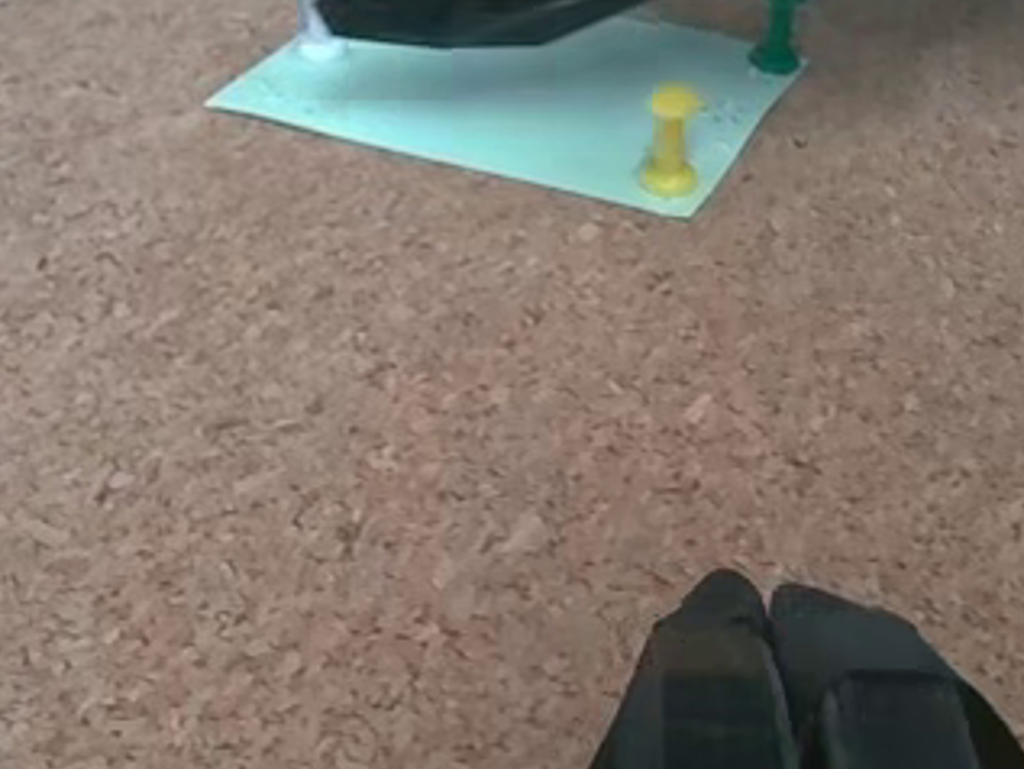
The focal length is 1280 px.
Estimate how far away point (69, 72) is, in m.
0.19
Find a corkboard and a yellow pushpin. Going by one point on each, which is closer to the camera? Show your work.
Corkboard: pixel (166, 512), depth ~ 12.3 cm
Yellow pushpin: pixel (670, 176), depth ~ 16.6 cm
Compare the depths: 12.3 < 16.6
Answer: corkboard
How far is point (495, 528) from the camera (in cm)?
12.2
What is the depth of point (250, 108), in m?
0.18
